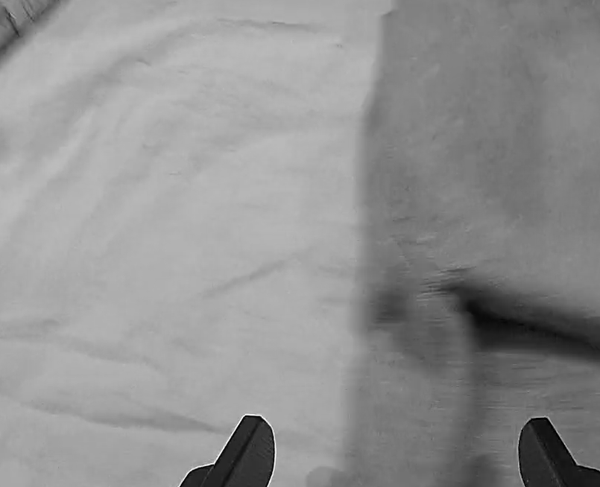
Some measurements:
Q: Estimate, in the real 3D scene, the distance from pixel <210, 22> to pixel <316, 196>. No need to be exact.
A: 150 millimeters
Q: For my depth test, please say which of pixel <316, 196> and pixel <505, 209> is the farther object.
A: pixel <316, 196>
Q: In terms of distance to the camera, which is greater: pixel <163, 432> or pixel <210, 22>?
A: pixel <210, 22>
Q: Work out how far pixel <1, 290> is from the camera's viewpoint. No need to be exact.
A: 184 millimeters
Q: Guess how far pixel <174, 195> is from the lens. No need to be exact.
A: 197 millimeters
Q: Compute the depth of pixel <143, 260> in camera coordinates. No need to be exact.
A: 181 millimeters
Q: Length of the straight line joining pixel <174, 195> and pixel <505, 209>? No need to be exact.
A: 135 millimeters
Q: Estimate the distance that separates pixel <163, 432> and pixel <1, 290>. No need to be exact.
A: 113 millimeters
